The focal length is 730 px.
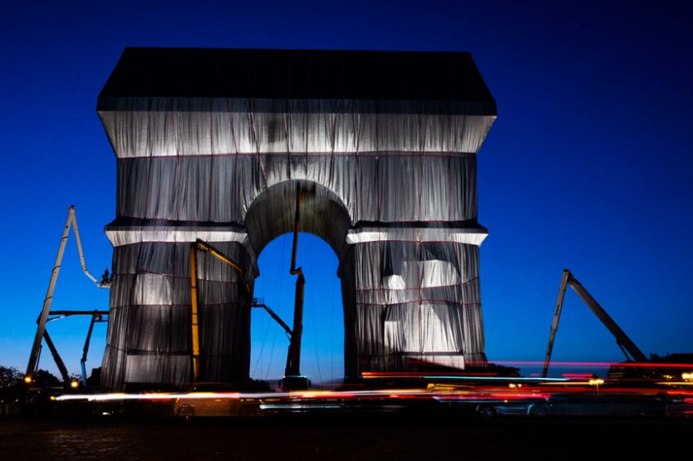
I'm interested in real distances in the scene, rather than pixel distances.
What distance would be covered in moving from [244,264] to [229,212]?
3.10 meters

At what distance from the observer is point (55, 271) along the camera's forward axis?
41404 millimetres

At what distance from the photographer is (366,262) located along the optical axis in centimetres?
3691

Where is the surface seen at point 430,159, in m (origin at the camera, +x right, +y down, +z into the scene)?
(4.38, -3.67, 37.91)

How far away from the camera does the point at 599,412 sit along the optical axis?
23249 millimetres

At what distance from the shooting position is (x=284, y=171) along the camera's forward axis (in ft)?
124

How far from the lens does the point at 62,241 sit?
42.3m

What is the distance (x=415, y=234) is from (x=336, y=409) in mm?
14169

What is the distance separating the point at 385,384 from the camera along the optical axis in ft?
83.0

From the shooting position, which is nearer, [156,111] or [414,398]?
[414,398]

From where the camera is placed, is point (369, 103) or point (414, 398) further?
point (369, 103)

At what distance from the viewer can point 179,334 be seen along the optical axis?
35119 mm

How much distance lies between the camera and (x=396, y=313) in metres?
35.9

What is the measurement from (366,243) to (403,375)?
695cm

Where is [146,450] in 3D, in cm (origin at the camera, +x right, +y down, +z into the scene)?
(-356, 392, 1277)

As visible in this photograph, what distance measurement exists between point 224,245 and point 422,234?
1008 cm

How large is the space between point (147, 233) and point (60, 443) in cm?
2273

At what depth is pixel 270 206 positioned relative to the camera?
4047cm

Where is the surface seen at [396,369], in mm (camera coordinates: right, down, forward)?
(2423, 6692, 35011)

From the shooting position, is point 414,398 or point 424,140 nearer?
point 414,398

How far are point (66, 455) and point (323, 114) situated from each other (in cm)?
2731
